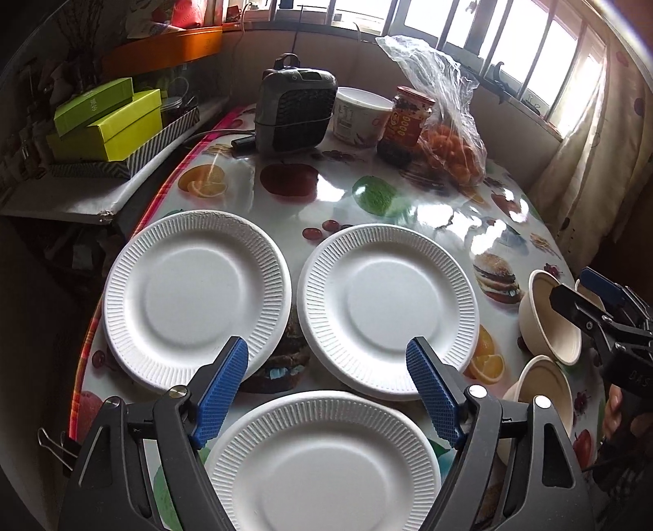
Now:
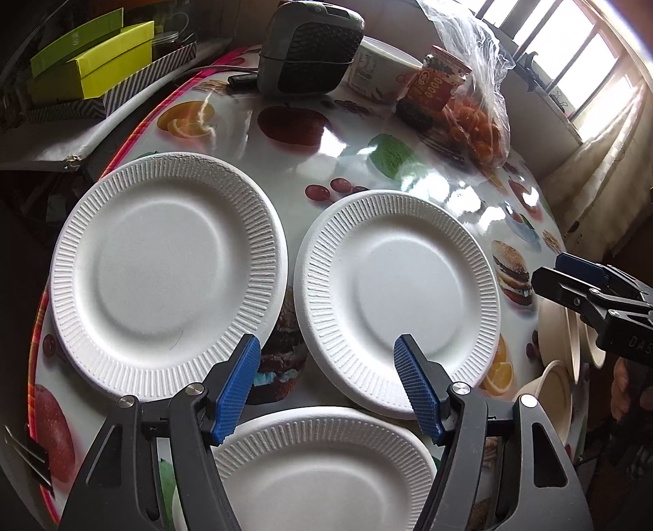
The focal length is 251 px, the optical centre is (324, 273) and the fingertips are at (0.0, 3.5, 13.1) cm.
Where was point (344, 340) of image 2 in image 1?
[339, 340]
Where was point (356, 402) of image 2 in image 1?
[351, 387]
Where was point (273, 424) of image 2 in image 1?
[284, 404]
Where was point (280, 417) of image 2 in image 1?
[288, 399]
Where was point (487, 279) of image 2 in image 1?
[463, 286]
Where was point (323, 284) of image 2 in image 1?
[319, 301]
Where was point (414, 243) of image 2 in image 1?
[394, 263]
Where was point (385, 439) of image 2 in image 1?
[380, 419]
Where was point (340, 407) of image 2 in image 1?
[338, 391]
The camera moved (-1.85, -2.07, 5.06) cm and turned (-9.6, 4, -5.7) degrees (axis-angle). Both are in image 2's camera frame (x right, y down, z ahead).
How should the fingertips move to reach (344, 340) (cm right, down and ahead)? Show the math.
Match in image 1: (339, 340)
Lens distortion: small
Corrected for the turn = (339, 340) rotated by (9.6, -4, 5.7) degrees = (317, 297)
Parallax in y = 297 - 340 = -43 px
Pixels from centre = 297 - 273 = 24 px
Depth = (focal length × move down - pixels from centre × move ahead) / parallax = (251 × (-2.07) - 24 × 5.06) / (-43) = (-519.57 - 121.44) / (-43) = -641.01 / (-43) = 14.9 cm
Right of the camera = (x - centre x) × depth / focal length = (344 - 324) × 14.9 / 251 = 1.2 cm
Down from the camera = (y - centre y) × depth / focal length = (340 - 273) × 14.9 / 251 = 4.0 cm
Offset = (right, down, depth) - fingertips = (1.2, 4.0, 14.9) - (0.0, 3.5, 13.1) = (1.2, 0.5, 1.8) cm
Between the fingers? no
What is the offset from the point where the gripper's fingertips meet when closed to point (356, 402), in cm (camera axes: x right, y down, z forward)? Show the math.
Match in image 1: (351, 387)
Lens distortion: significant, but it mostly cancels in the depth
Corrected for the turn = (351, 387) rotated by (9.6, -4, 5.7) degrees = (324, 340)
Parallax in y = 340 - 402 = -62 px
Pixels from centre = 340 - 273 = 67 px
Depth = (focal length × move down - pixels from centre × move ahead) / parallax = (251 × (-2.07) - 67 × 5.06) / (-62) = (-519.57 - 339.02) / (-62) = -858.59 / (-62) = 13.8 cm
Right of the camera ≈ 1.9 cm
Down from the camera ≈ 7.8 cm
Offset = (right, down, depth) - fingertips = (1.9, 7.8, 13.8) - (0.0, 3.5, 13.1) = (1.9, 4.3, 0.7) cm
Between the fingers? no
